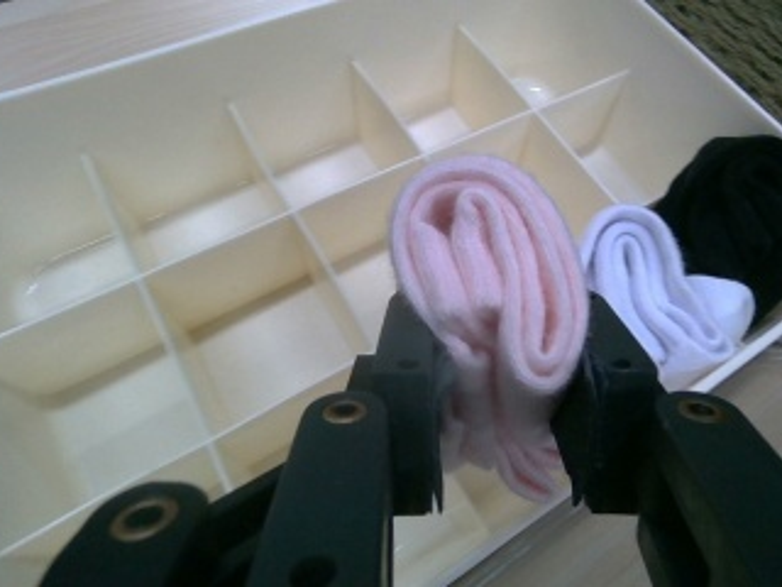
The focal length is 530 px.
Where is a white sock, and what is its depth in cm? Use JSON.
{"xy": [648, 284], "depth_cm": 17.3}
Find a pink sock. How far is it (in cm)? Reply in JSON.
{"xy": [499, 294], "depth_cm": 8.7}
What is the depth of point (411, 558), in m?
0.19
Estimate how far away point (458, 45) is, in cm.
26.0
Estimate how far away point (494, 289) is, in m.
0.09
